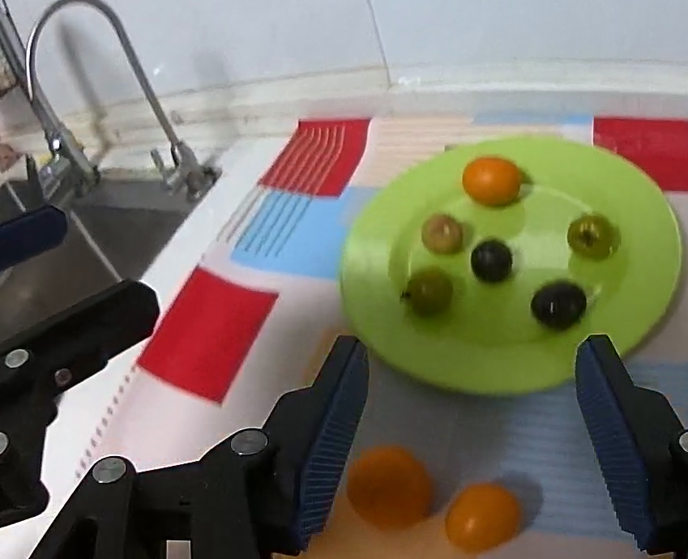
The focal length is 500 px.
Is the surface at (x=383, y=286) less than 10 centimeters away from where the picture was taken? no
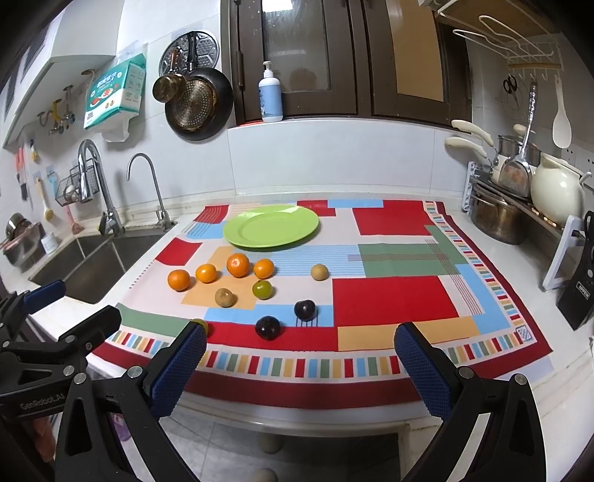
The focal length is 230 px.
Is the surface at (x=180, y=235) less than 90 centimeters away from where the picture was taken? yes
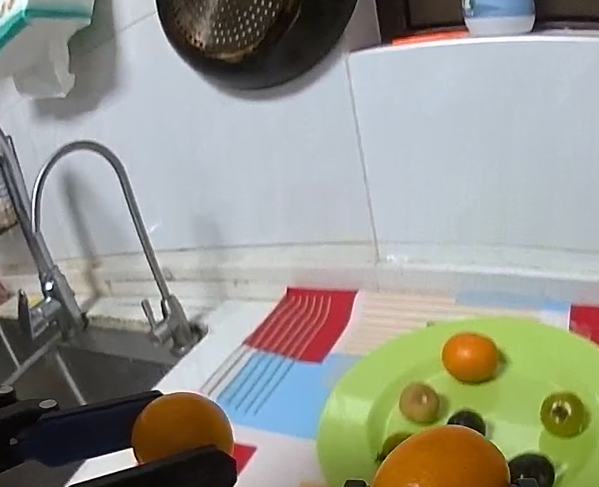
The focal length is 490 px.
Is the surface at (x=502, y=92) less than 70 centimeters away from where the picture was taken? yes
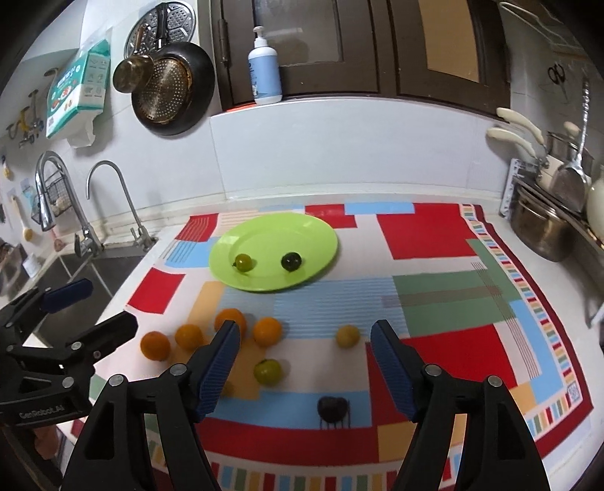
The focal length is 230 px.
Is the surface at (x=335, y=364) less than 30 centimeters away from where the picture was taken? yes
